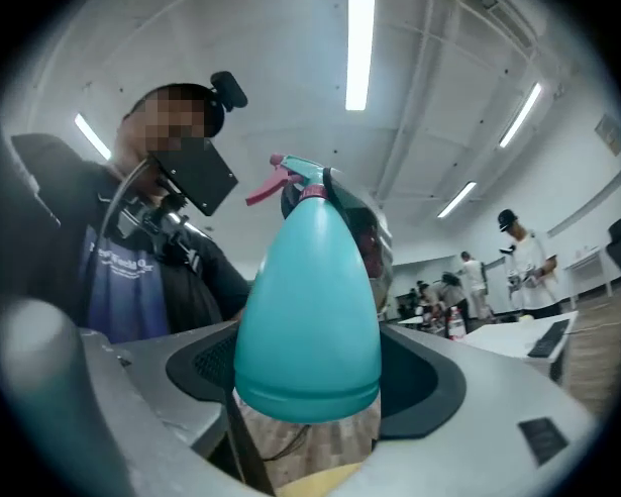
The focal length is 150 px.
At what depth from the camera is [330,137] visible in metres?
2.841

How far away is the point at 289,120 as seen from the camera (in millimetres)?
2486

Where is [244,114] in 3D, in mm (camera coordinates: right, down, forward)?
(-1274, -2602, 2273)

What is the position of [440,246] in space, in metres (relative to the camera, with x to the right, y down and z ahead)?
(5.283, -0.040, 5.164)

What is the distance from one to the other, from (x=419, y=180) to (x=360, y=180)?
1743 mm

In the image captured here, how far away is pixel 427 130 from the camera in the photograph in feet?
7.504

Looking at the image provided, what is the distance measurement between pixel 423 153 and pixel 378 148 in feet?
3.822

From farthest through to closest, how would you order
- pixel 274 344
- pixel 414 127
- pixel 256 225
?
pixel 256 225 → pixel 414 127 → pixel 274 344

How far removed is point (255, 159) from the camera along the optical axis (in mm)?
3288

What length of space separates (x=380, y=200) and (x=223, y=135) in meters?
4.431

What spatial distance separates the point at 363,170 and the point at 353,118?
4.574 ft

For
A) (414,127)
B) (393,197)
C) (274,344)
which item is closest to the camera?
(274,344)

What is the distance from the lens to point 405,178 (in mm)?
3608

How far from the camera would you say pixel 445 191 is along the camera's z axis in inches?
149.30

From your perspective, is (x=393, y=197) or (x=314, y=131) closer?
(x=314, y=131)

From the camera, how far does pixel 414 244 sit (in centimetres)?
528.6

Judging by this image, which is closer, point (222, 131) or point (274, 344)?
point (274, 344)

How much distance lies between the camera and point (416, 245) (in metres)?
5.275

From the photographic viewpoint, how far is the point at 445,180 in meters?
3.476

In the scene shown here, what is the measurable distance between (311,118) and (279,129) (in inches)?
27.56

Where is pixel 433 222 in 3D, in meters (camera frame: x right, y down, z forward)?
(5.170, -1.059, 5.409)

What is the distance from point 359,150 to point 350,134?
457mm
